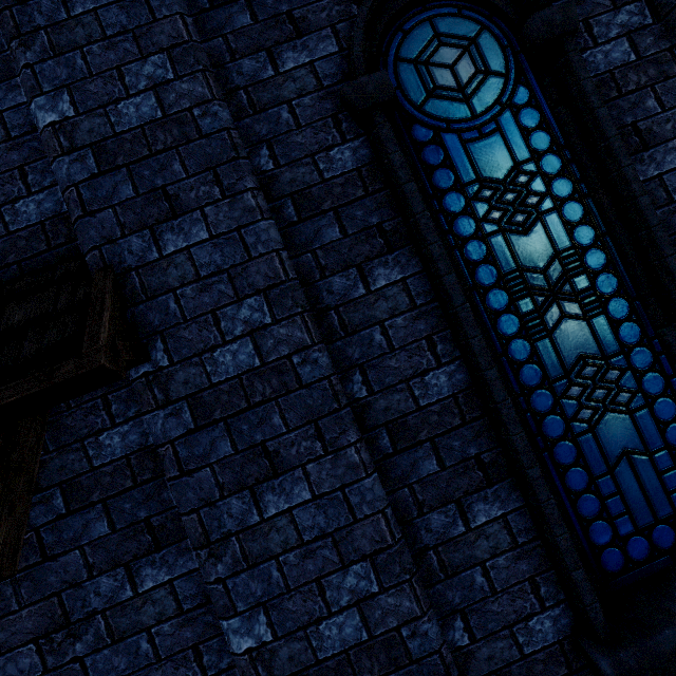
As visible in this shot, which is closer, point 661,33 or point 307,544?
point 307,544

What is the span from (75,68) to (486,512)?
3445 millimetres

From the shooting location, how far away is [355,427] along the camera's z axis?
181cm

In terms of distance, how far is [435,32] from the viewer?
2205mm

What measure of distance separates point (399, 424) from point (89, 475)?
1.82 m

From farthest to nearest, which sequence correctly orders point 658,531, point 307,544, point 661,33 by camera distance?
point 661,33, point 658,531, point 307,544

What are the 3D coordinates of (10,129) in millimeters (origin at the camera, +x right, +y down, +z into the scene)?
(-2015, -1281, 2076)

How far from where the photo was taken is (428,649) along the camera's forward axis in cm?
171

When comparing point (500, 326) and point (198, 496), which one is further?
point (500, 326)

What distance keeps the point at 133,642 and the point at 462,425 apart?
2220 millimetres

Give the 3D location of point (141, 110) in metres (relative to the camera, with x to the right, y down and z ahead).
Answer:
(-1.10, -1.27, 1.88)

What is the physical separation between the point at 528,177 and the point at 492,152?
0.92 feet

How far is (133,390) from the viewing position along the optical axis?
6.50 ft

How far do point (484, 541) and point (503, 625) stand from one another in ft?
1.56

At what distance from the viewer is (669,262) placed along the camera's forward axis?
1979 mm

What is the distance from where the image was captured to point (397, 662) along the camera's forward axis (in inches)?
67.1

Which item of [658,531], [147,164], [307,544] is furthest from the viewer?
[658,531]

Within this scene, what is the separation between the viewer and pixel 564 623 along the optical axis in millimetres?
1938

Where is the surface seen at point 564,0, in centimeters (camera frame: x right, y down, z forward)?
(148, -221, 221)

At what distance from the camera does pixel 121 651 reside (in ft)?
6.17

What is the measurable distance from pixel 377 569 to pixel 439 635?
1.55 feet

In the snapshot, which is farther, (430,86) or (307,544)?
(430,86)

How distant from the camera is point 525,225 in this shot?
2.12m
